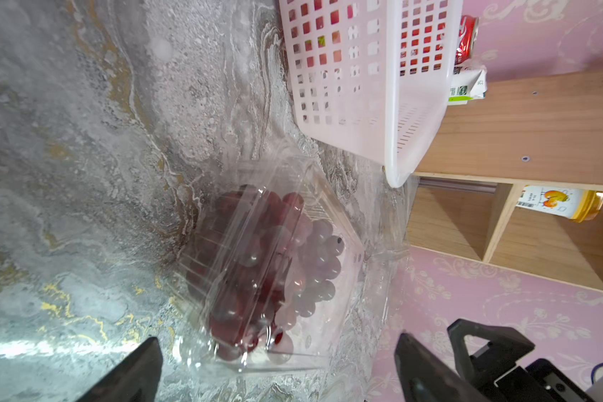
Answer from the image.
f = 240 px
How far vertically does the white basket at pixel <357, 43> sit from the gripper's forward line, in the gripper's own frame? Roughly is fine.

up: 108 mm

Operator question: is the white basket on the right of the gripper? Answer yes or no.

yes

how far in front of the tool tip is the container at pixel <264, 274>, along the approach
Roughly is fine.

47 mm

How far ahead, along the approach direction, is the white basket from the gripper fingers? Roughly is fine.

118 mm

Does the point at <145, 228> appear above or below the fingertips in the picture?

above

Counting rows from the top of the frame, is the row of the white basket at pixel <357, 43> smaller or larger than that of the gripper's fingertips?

smaller

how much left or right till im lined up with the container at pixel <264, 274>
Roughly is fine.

left: 9 mm

